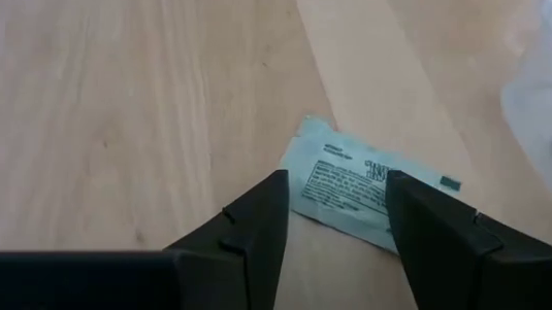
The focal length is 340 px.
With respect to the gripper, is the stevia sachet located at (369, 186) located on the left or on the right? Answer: Pretty sure it's right.
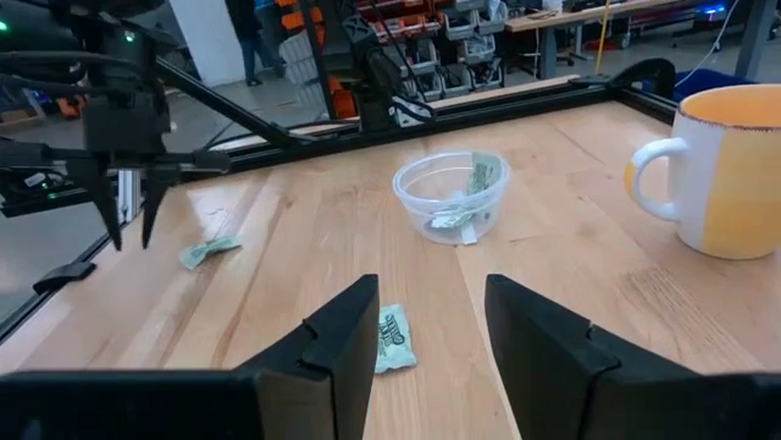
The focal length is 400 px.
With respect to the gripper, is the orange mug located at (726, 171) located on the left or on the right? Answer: Pretty sure it's right.
